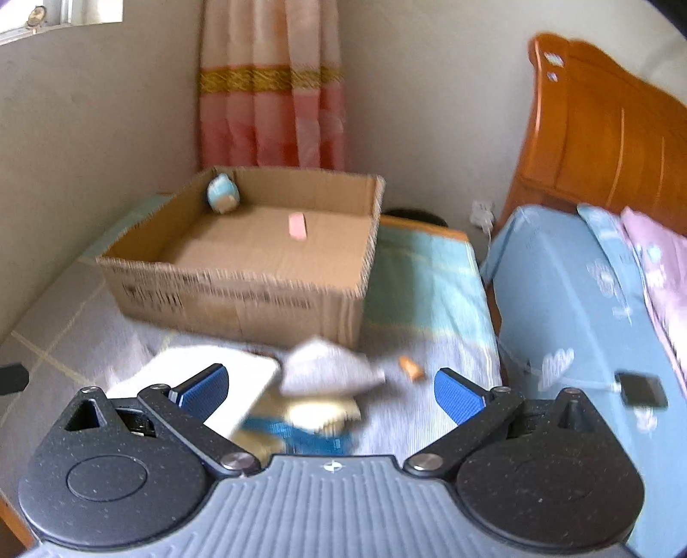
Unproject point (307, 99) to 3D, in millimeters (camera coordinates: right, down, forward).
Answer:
(-63, -457, 646)

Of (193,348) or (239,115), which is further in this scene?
(239,115)

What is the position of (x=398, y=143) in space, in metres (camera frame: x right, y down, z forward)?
(0.225, -0.529, 1.015)

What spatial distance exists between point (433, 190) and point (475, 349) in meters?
0.960

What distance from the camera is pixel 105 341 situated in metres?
0.270

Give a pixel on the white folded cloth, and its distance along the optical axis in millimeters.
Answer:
(247, 373), 217 millimeters

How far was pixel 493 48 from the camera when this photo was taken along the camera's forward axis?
2.332ft

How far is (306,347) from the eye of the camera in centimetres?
25.0

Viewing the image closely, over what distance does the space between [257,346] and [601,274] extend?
0.847 metres

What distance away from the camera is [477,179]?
1.040 meters

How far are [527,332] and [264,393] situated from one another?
732 mm

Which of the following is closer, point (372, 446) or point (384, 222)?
point (372, 446)

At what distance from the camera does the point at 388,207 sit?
1182 mm

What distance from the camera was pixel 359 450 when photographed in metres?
0.216

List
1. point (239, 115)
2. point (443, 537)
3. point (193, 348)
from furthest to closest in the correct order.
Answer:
point (239, 115) > point (193, 348) > point (443, 537)

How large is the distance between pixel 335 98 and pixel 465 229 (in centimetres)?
73.2

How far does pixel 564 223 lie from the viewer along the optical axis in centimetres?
79.0

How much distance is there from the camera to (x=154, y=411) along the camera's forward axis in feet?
0.234

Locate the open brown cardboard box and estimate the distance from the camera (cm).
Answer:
[241,296], 24.0 cm
